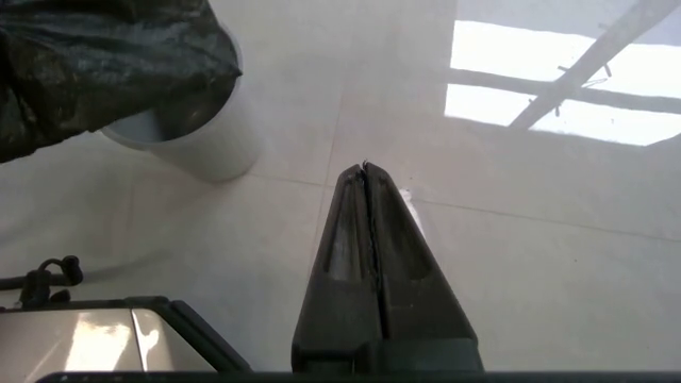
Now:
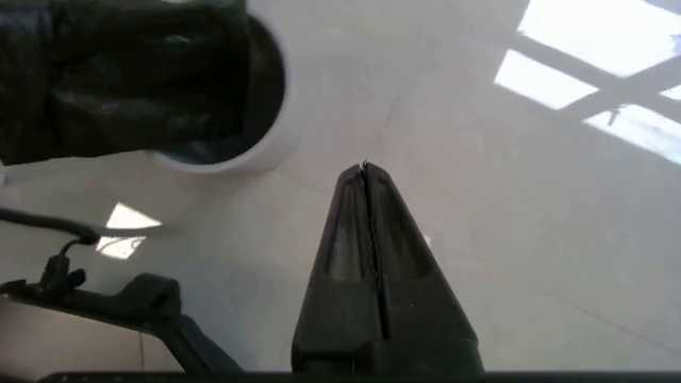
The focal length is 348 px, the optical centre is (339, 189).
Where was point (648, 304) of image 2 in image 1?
[633, 188]
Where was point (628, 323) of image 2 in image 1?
[621, 210]
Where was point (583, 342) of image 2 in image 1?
[586, 237]
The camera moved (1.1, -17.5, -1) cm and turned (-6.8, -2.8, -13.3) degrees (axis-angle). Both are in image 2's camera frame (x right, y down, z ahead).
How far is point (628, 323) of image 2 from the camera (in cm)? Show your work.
In image 1: (621, 210)
Lens distortion: small
Corrected for the turn = (621, 210) rotated by (6.8, 2.8, 13.3) degrees = (639, 237)
Disparity in y = 237 - 323 = -86 px
Pixels from centre = 237 - 189 = 48 px
Depth = (focal length * move down - pixels from centre * move ahead) / disparity = (348 * (-17.5) - 48 * (-1)) / (-86) = (-6090 - (-48)) / (-86) = -6042 / (-86) = 70.3 cm
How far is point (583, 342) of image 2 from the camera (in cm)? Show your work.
In image 1: (586, 237)
Lens distortion: small
Corrected for the turn = (586, 237) rotated by (6.8, 2.8, 13.3) degrees = (594, 255)
Disparity in y = 255 - 342 = -87 px
Pixels from centre = 255 - 189 = 66 px
Depth = (focal length * move down - pixels from centre * move ahead) / disparity = (348 * (-17.5) - 66 * (-1)) / (-87) = (-6090 - (-66)) / (-87) = -6024 / (-87) = 69.2 cm
